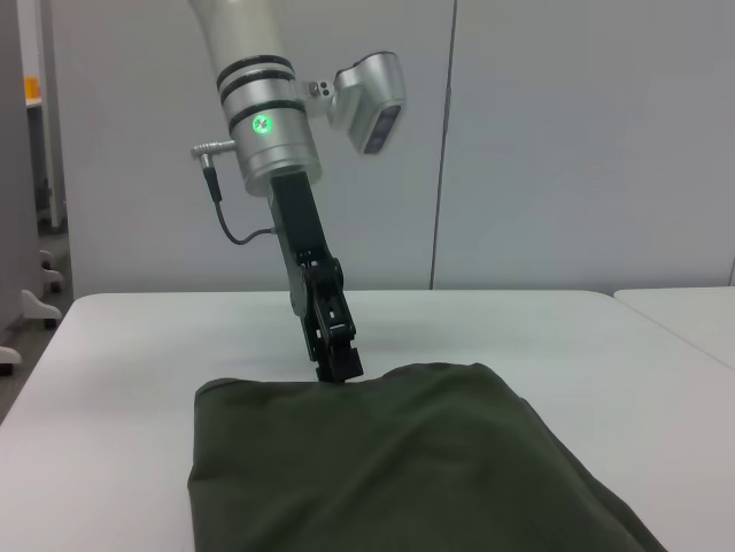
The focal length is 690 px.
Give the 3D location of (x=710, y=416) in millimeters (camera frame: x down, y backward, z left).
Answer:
(105, -529, -253)

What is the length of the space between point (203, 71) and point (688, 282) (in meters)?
0.629

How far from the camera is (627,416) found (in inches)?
20.45

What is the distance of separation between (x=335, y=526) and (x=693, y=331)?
0.502 m

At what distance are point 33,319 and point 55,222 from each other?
1.175m

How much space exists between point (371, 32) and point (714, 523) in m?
0.539

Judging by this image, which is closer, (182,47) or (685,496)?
(685,496)

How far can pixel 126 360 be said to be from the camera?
0.563 metres

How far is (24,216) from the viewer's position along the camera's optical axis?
246.7cm

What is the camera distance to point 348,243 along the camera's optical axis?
78.4 cm

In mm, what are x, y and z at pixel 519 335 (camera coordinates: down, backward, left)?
(55, -673, -141)

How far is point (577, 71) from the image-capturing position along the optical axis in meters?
0.767

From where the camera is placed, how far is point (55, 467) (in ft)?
1.352

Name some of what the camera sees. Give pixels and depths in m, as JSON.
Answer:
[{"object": "grey wall", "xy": [574, 139], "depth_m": 0.792}, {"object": "shirt", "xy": [391, 470], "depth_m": 0.395}]

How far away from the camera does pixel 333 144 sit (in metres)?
0.745

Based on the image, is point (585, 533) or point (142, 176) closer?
point (585, 533)

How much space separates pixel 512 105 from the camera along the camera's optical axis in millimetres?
767

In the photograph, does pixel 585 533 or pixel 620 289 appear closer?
pixel 585 533
